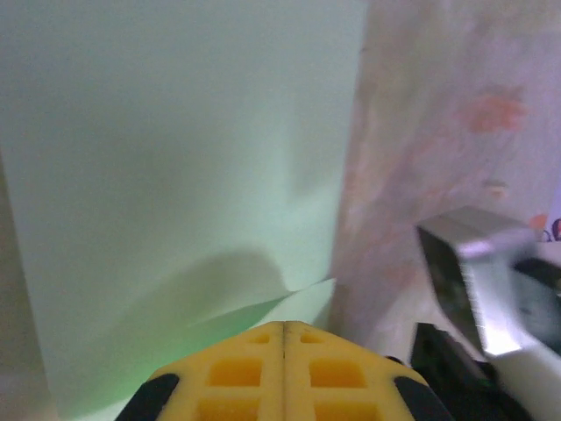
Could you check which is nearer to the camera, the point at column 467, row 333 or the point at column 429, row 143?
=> Out of the point at column 467, row 333 and the point at column 429, row 143, closest to the camera is the point at column 467, row 333.
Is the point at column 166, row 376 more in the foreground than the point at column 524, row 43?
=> yes
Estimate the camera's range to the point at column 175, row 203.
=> The distance from the camera to the point at column 175, row 203 is 0.092 m.
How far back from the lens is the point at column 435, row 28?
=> By my estimate, the point at column 435, row 28 is 0.166 m from the camera.
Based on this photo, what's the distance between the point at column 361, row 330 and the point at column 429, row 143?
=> The actual distance between the point at column 361, row 330 and the point at column 429, row 143 is close to 0.107 m.
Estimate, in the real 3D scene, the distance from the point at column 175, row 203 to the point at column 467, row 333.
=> The segment joining the point at column 175, row 203 and the point at column 467, row 333 has a length of 0.109 m.
